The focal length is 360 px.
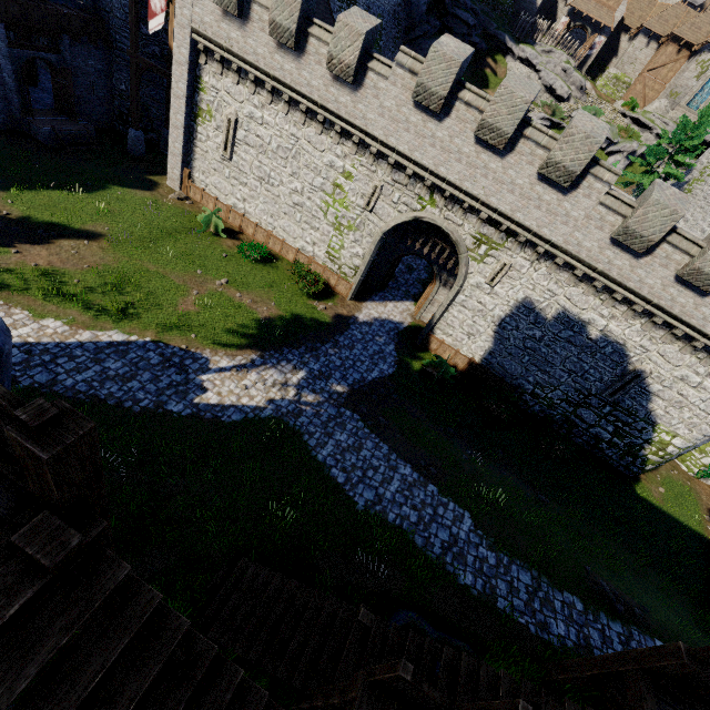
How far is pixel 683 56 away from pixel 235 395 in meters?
59.9

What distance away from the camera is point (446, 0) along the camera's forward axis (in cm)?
3528

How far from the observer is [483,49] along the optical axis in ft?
132

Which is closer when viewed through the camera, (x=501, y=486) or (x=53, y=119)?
(x=501, y=486)

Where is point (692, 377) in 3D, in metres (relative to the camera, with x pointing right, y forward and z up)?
(15.88, 16.69, -1.07)

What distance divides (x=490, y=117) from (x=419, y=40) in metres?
32.5

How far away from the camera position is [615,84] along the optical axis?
146ft

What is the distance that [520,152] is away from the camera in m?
14.4

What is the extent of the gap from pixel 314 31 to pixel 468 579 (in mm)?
21718

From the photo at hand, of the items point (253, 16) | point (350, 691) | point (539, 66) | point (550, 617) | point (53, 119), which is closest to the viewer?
point (350, 691)

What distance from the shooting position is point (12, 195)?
642 inches

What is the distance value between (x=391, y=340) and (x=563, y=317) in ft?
28.8

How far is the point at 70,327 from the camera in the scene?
13117mm

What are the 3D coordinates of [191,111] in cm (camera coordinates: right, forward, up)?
(-902, 1958, 1343)

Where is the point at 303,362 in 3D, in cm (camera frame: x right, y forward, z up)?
(-241, 1658, -34)

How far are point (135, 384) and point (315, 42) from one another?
1594 cm

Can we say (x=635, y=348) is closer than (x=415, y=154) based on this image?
No

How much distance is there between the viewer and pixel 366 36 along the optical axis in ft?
46.5

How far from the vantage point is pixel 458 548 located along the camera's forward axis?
38.7ft

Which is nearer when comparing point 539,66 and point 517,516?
point 517,516

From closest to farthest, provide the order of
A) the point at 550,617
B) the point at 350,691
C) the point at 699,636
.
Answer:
the point at 350,691
the point at 550,617
the point at 699,636

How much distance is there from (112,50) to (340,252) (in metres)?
19.0

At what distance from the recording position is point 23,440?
2.23m
